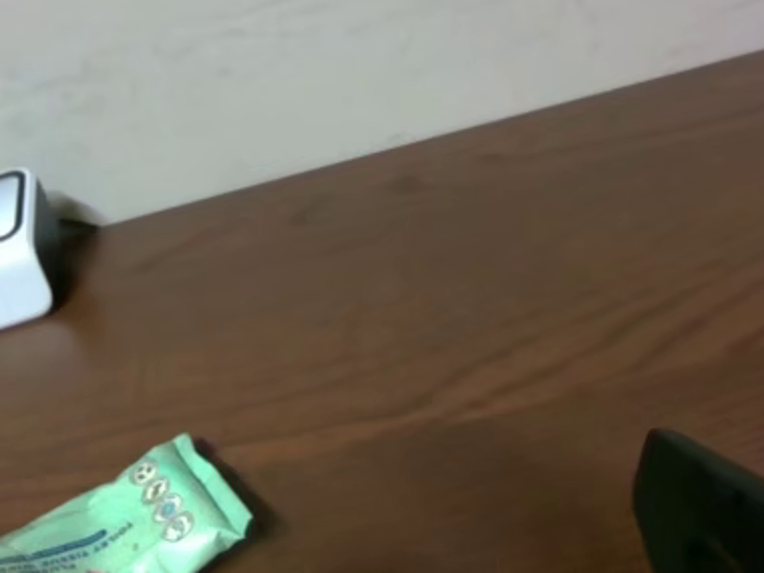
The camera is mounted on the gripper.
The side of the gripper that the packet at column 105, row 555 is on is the left.
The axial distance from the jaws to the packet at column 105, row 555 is 12 centimeters.
